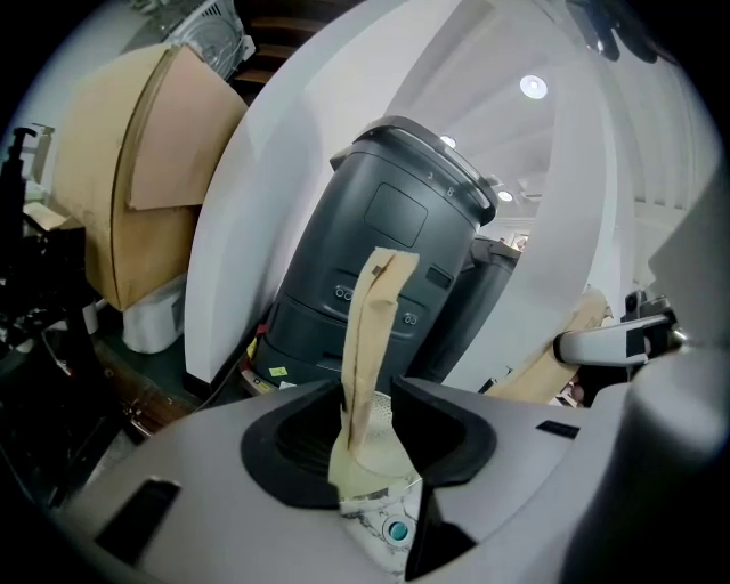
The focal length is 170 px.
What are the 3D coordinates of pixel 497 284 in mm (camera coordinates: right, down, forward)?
(641, -44, 698)

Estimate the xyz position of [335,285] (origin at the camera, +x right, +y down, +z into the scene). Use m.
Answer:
(-0.073, -0.022, 0.455)

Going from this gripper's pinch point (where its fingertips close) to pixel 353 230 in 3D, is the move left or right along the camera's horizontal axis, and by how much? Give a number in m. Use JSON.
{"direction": "left", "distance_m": 0.034}

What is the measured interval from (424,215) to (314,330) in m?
0.452

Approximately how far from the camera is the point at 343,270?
17.63 inches

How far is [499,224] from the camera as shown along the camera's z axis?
4690mm

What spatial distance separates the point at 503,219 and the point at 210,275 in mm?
7021

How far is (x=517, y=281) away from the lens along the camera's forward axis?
45.1 centimetres

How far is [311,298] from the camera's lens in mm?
458

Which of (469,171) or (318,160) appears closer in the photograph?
(469,171)

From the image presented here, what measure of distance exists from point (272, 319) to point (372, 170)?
1.712ft

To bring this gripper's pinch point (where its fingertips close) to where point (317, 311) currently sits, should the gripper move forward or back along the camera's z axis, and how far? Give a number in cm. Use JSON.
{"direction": "forward", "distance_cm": 35.6}

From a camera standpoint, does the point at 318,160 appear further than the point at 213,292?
Yes

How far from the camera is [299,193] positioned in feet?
2.005

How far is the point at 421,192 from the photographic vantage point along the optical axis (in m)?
0.417

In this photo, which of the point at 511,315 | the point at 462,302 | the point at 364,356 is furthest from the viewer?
the point at 462,302

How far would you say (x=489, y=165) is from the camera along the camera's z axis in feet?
12.024

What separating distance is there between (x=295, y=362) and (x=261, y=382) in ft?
0.600

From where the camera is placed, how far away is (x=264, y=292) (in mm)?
729

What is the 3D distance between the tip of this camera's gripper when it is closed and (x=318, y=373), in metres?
0.492

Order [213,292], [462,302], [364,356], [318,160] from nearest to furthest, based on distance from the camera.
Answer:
[364,356]
[213,292]
[318,160]
[462,302]

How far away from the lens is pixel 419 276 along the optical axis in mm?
496

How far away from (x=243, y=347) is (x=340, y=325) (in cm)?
48.5

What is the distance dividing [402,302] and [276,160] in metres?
0.511

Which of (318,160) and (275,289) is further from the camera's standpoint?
(275,289)

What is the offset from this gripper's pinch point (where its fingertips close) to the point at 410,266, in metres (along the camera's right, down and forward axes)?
(0.016, -0.068, -0.023)

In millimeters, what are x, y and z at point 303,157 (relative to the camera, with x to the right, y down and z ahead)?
(-195, -447, 461)
